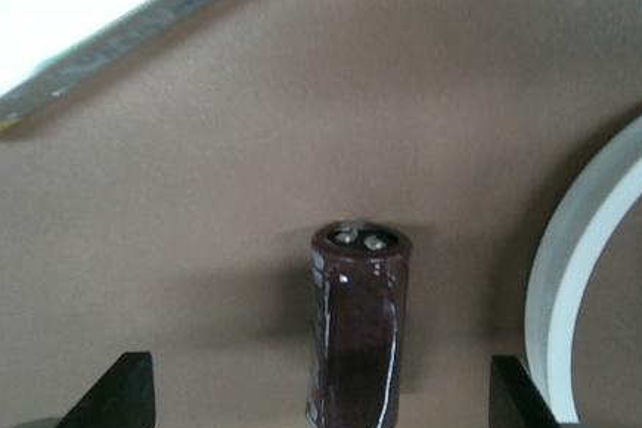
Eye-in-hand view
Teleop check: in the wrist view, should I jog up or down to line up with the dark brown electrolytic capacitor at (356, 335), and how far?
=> up by 14 mm
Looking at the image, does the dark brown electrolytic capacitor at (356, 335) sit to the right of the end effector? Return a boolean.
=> true
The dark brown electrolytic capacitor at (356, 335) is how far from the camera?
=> 165 mm
